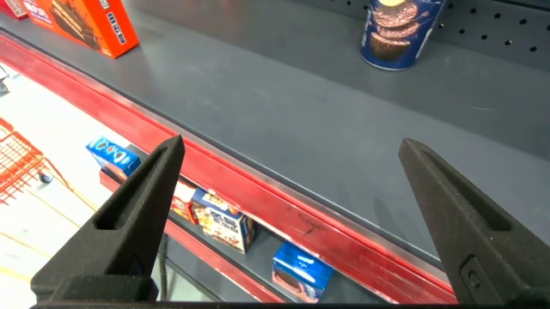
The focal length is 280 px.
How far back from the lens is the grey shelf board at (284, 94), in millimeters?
Maybe 310 mm.
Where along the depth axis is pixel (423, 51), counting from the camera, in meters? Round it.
The depth is 0.37 m.
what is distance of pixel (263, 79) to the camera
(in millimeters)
323 mm.
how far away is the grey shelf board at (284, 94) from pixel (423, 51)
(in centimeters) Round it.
Roughly 21 cm.
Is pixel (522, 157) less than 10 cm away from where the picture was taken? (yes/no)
no
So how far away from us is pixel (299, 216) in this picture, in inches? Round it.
Depth: 10 in.
